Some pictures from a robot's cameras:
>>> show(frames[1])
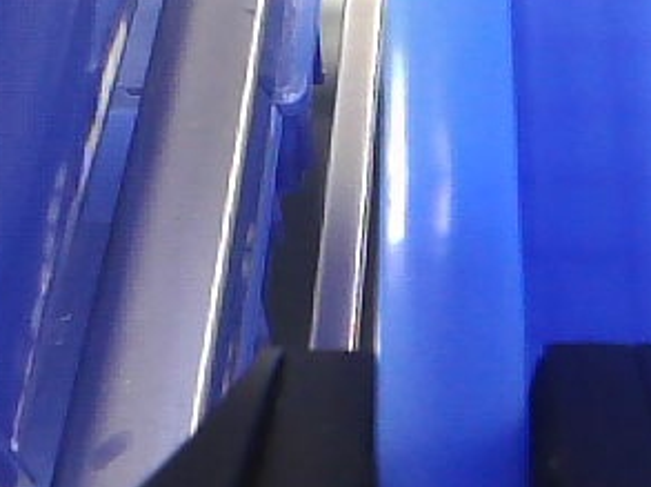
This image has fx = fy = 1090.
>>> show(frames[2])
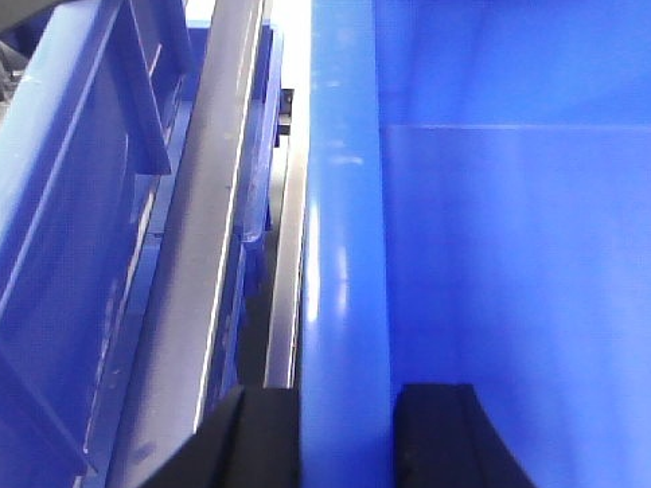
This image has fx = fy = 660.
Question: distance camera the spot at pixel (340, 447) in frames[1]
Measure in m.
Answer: 0.10 m

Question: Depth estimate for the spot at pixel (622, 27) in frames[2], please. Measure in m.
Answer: 0.28 m

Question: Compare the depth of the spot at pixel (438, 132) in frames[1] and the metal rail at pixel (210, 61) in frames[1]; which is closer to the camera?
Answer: the spot at pixel (438, 132) in frames[1]

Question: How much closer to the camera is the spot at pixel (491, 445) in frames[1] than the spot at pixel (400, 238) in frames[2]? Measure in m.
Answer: 0.22 m

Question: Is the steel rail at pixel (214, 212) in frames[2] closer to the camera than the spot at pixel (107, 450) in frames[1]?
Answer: no

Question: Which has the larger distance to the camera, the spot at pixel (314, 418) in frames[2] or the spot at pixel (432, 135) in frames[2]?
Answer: the spot at pixel (432, 135) in frames[2]

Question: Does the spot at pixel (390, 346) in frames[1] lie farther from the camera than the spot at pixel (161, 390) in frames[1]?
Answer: no

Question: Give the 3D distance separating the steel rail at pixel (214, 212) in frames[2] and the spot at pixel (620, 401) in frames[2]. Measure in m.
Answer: 0.22 m

